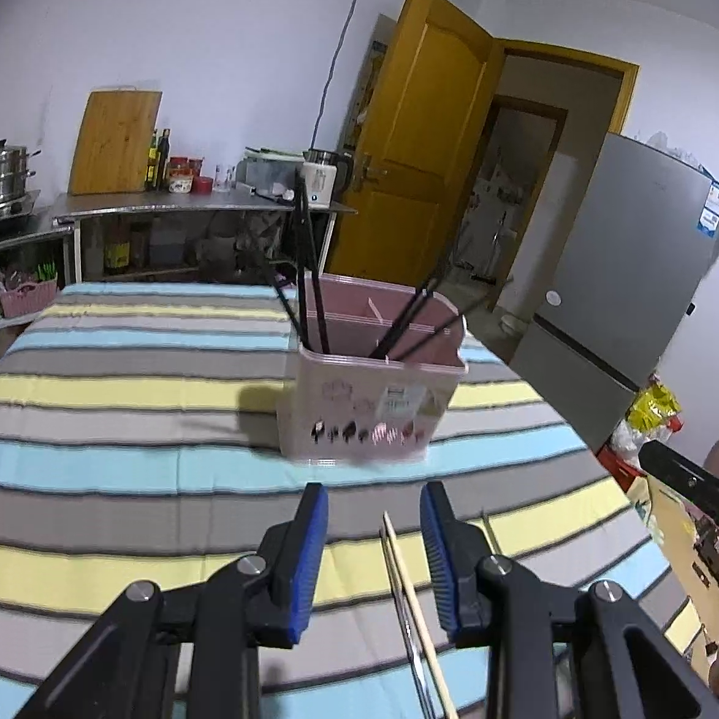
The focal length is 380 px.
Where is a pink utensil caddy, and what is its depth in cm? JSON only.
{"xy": [344, 404], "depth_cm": 30.5}
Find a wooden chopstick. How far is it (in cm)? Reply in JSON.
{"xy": [450, 709], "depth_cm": 18.0}
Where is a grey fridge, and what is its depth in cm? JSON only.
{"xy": [640, 247], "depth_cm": 90.7}
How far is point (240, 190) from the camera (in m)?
1.389
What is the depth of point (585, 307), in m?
1.113
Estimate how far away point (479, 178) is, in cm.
327.7
